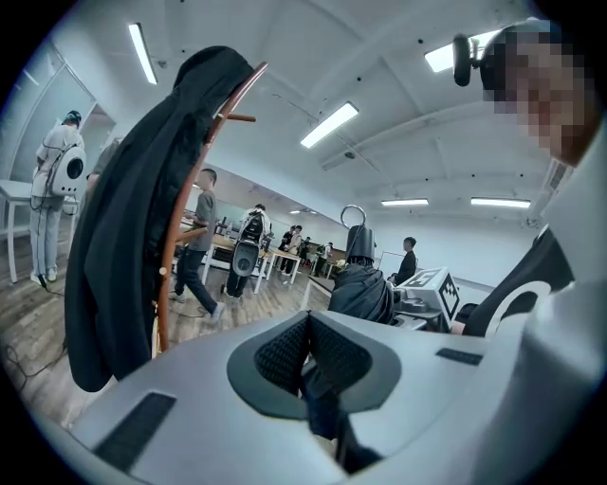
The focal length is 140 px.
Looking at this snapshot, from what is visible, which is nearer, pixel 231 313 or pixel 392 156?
pixel 231 313

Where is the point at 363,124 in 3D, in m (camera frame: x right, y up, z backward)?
(1.114, 2.216, -2.147)

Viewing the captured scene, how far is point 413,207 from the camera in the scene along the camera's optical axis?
12.333 feet

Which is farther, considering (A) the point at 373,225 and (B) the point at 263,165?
(A) the point at 373,225

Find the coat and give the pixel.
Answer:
(123, 236)

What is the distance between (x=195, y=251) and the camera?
1.236 metres

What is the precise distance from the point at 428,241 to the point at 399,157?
102.05 inches

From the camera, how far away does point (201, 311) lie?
4.613 feet

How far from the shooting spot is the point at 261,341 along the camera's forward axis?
0.212 ft

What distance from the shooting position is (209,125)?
0.269m

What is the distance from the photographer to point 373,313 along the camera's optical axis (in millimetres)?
133

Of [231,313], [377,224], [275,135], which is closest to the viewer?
[231,313]

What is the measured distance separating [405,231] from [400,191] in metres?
1.311

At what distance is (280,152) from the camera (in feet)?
10.526

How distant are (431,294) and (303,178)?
3944 millimetres

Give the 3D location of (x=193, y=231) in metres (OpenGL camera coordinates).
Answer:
(-0.316, 0.028, -0.349)

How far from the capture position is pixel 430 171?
2411 millimetres

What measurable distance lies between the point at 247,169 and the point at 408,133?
3395 millimetres
